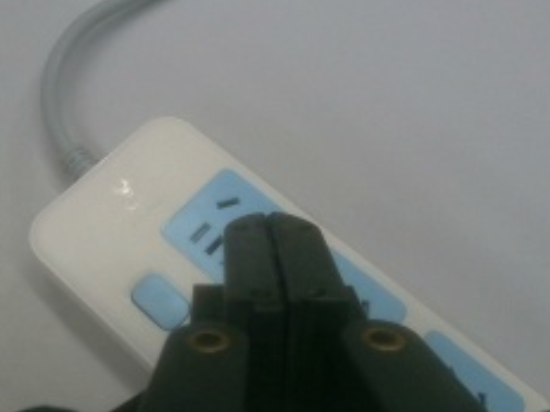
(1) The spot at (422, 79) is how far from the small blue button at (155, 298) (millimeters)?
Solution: approx. 169 mm
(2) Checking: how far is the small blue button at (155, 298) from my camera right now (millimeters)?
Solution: approx. 155 mm
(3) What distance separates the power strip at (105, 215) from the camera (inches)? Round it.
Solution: approx. 6 in
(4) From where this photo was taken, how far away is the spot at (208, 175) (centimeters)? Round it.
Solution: approx. 18 cm
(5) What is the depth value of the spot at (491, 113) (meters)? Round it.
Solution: approx. 0.25 m
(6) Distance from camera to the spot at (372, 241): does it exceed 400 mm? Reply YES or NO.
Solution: NO
